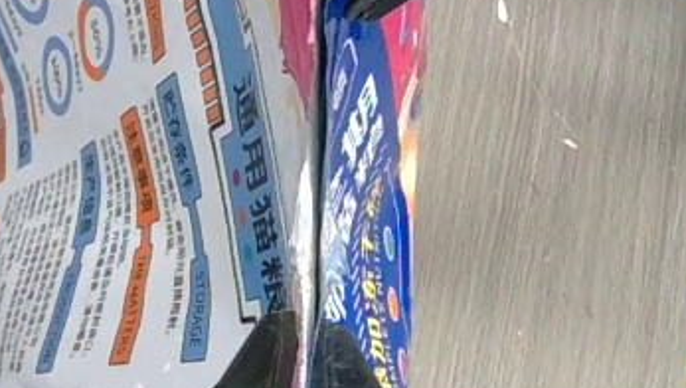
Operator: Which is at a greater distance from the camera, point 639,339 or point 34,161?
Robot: point 639,339
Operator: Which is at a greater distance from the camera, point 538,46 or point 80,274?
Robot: point 538,46
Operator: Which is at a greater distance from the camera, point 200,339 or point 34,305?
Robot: point 34,305
